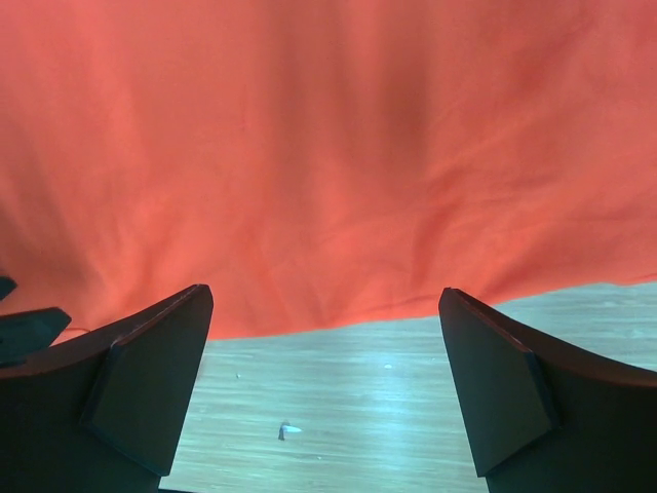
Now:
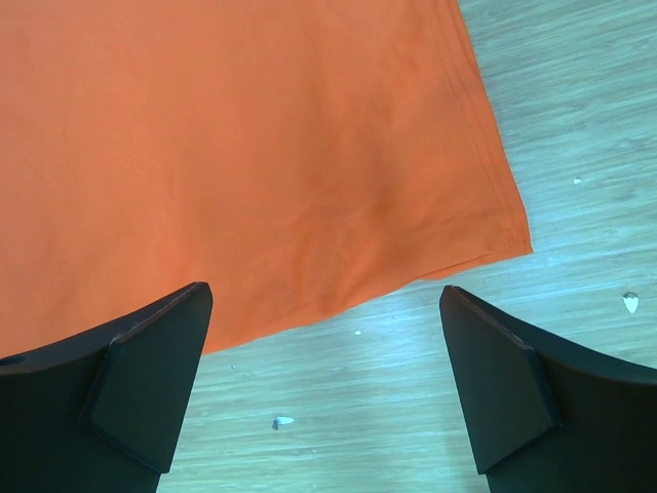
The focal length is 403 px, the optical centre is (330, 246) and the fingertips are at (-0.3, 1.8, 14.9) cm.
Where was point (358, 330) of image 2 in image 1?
[389, 364]
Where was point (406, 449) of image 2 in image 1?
[416, 469]
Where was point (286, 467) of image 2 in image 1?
[287, 465]
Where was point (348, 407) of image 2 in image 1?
[362, 428]
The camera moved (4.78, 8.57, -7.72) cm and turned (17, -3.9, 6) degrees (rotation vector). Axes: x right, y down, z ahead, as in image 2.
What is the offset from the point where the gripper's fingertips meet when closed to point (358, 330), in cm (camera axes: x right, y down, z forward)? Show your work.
Same point in image 1: (389, 364)
Lens distortion: small
With the camera's turn undone = (389, 364) rotated by (-17, 3.9, -6) degrees = (449, 504)
Parallax in y = 504 - 330 = 174 px
Pixels from centre = 504 - 246 = 258 px
Depth = (focal length * move down - pixels from centre * move ahead) / parallax = (403 * 8.57 - 258 * (-7.72)) / 174 = (3453.71 - (-1991.76)) / 174 = 5445.47 / 174 = 31.3 cm
Right of the camera = (x - centre x) * depth / focal length = (358 - 330) * 31.3 / 403 = 2.2 cm
Down from the camera = (y - centre y) * depth / focal length = (330 - 246) * 31.3 / 403 = 6.5 cm
Offset = (right, down, depth) - fingertips = (2.2, 6.5, 31.3) - (-0.3, 1.8, 14.9) = (2.5, 4.7, 16.4) cm
Between the fingers? no
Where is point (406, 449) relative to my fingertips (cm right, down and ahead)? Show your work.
Same point in image 1: (416, 469)
Lens distortion: small
With the camera's turn undone = (416, 469) rotated by (-17, 3.9, -6) degrees = (509, 654)
Parallax in y = 654 - 449 = 205 px
Pixels from centre = 654 - 246 = 408 px
Depth = (focal length * move down - pixels from centre * move ahead) / parallax = (403 * 8.57 - 408 * (-7.72)) / 205 = (3453.71 - (-3149.76)) / 205 = 6603.47 / 205 = 32.2 cm
Right of the camera: about 6.1 cm
Down from the camera: about 16.4 cm
Offset = (right, down, depth) - fingertips = (6.1, 16.4, 32.2) - (-0.3, 1.8, 14.9) = (6.4, 14.6, 17.3) cm
Between the fingers? no
